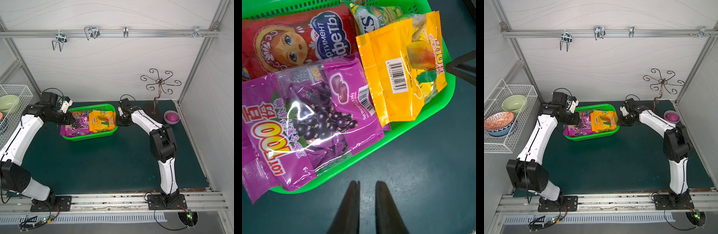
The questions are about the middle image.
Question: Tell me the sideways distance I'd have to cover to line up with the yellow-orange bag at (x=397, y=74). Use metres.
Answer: right by 0.041

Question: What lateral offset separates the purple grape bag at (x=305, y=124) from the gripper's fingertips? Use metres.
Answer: left by 0.072

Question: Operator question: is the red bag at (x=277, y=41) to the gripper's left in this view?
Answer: Yes.

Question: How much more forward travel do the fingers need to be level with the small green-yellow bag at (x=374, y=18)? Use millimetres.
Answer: 230

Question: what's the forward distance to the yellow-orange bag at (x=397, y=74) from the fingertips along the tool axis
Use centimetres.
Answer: 14.8

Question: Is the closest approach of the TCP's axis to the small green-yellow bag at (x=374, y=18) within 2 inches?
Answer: No.

